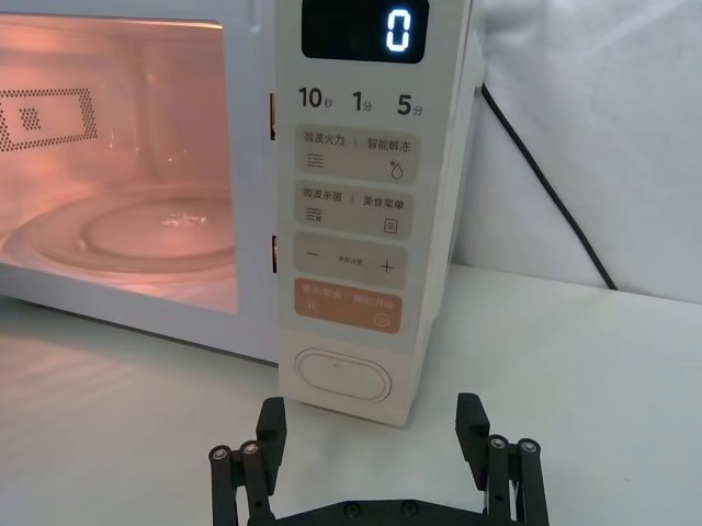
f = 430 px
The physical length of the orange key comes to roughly 2.3 inches.
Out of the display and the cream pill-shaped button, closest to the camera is the display.
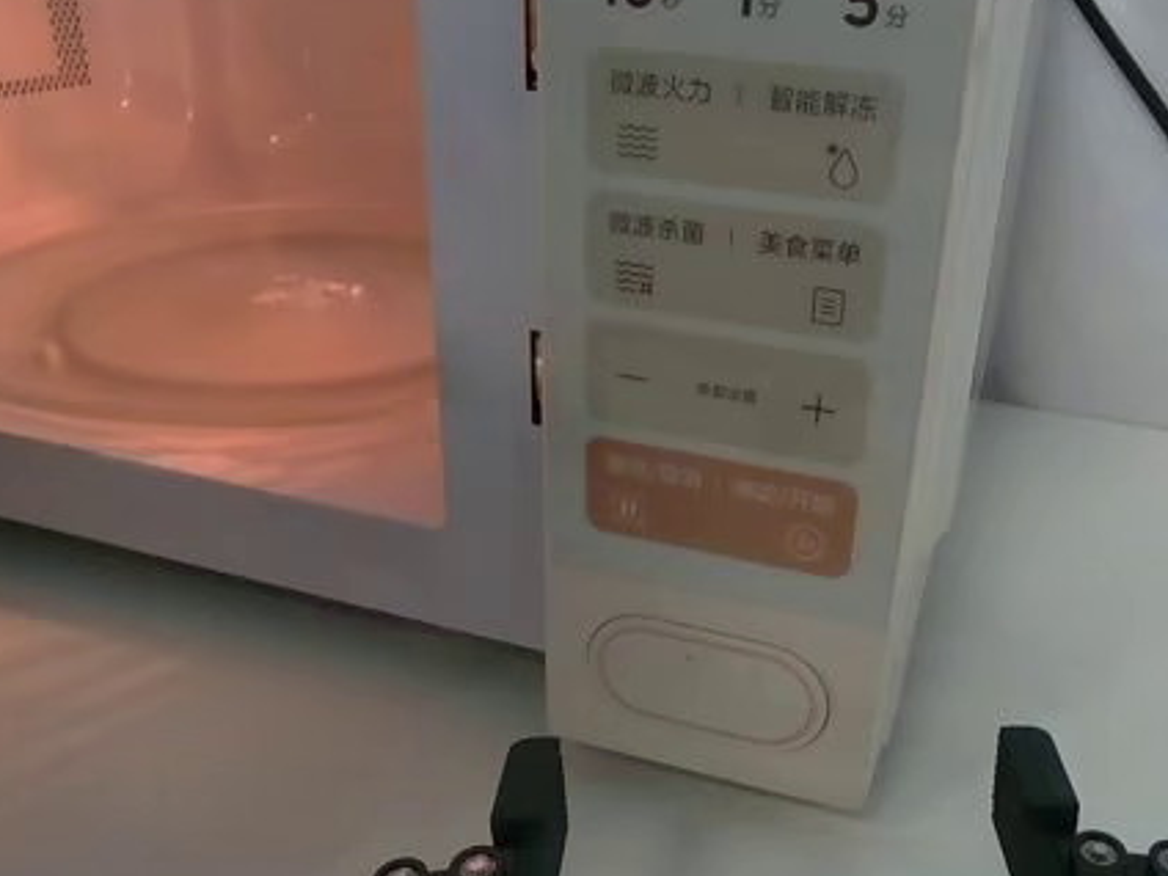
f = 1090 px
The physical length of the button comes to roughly 2.2 inches.
